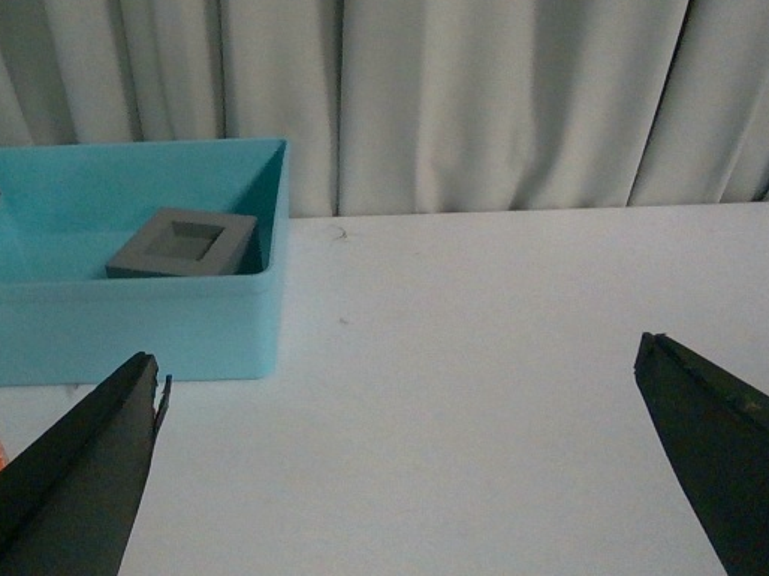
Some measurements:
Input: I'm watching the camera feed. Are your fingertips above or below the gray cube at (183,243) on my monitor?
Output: below
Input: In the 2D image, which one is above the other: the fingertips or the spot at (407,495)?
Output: the fingertips
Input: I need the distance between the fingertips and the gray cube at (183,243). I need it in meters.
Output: roughly 0.407 metres
